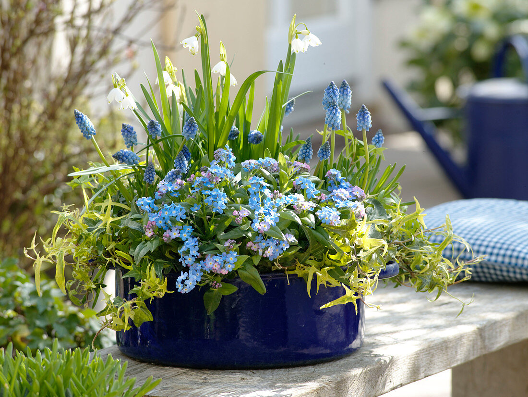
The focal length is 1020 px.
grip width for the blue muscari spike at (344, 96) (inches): 0.6
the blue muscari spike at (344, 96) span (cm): 3.8
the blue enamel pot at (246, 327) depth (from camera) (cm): 120.5
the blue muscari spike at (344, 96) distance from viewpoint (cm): 125.6
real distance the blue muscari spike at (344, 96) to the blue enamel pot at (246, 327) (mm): 306
